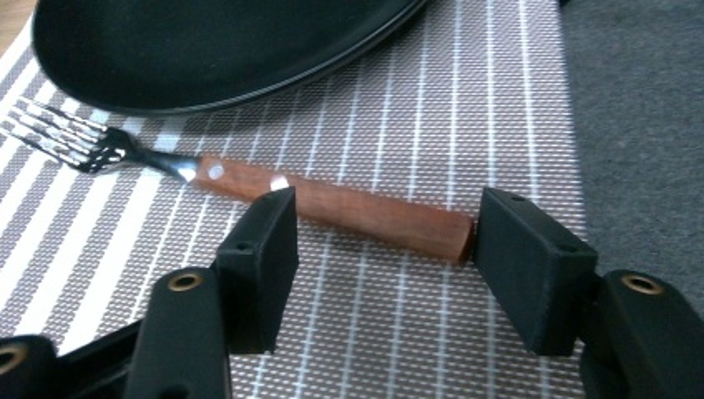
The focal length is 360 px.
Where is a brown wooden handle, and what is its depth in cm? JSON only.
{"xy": [430, 230], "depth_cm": 10.7}
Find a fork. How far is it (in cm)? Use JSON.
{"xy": [92, 145], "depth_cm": 16.4}
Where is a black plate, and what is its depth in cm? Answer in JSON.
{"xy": [148, 57], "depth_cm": 16.9}
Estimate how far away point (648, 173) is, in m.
0.741
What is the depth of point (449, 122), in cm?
13.1
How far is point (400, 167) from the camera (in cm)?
12.7
